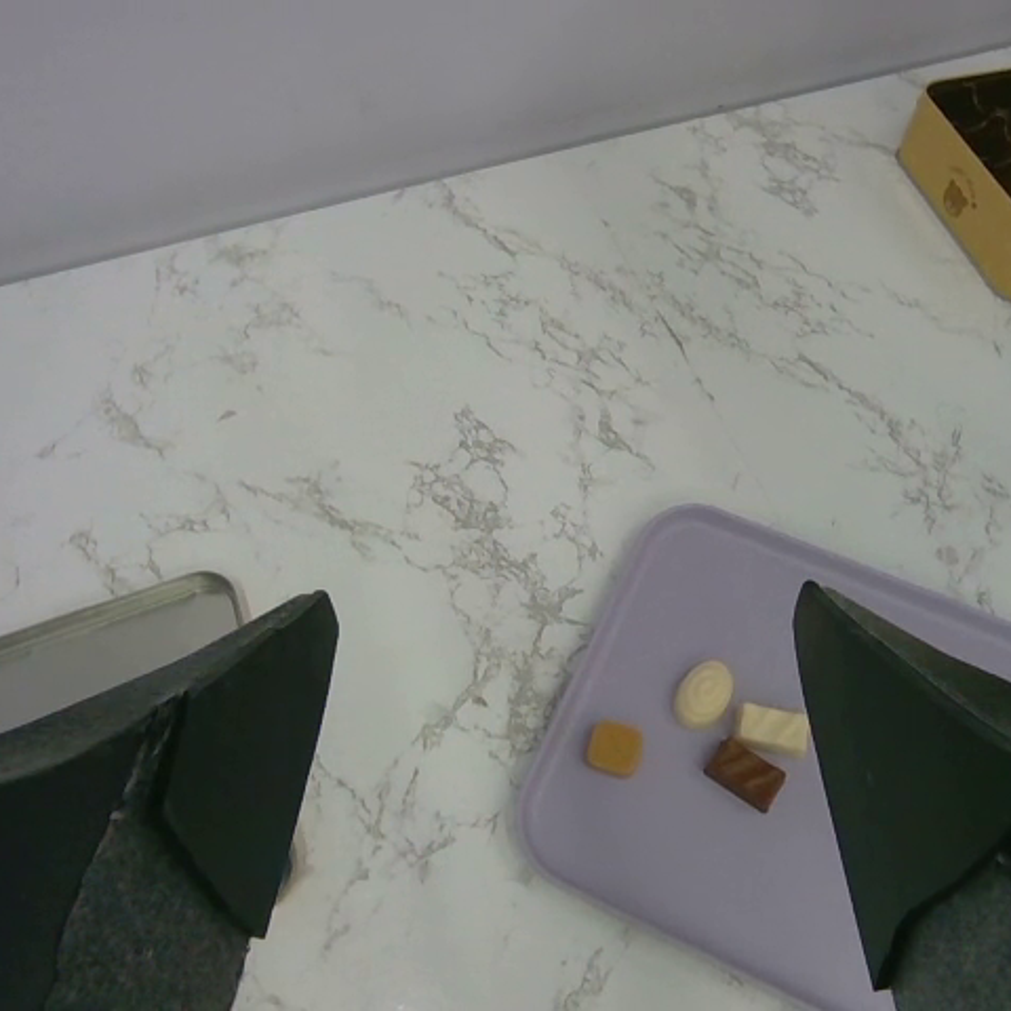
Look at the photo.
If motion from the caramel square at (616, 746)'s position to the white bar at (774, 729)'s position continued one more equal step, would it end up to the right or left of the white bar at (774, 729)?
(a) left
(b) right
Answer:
(b) right
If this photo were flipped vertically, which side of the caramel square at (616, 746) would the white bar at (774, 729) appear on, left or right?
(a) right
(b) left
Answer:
(a) right
